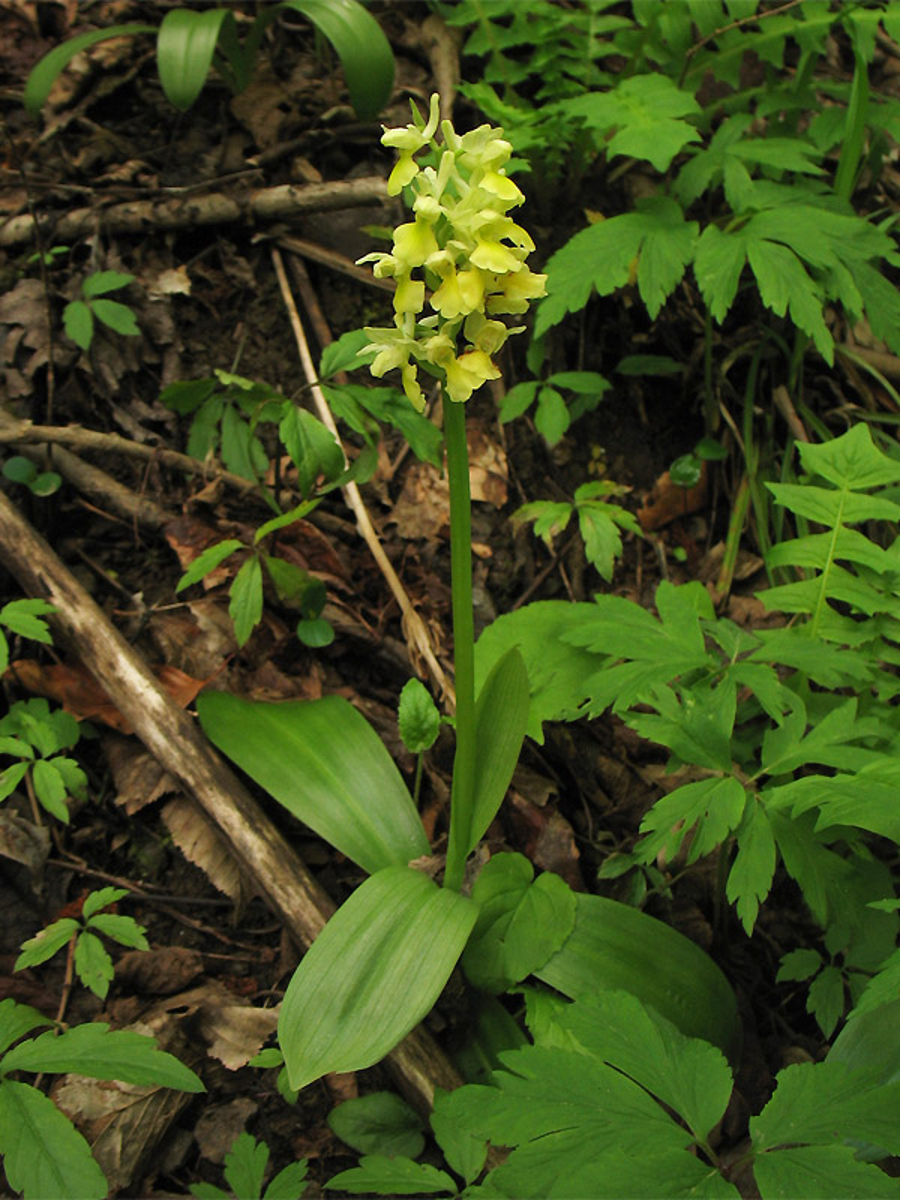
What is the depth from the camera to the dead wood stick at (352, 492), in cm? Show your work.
Opposite edges: (271, 256), (450, 711)
Physical size across the view ≈ 17.8 cm
Size in the image = sqrt((450 - 271)^2 + (711 - 256)^2) = 489 px
Focal length ≈ 1290 px
Depth = focal length * physical size / size in the image = 1290 * 17.8 / 489 = 47.0 cm
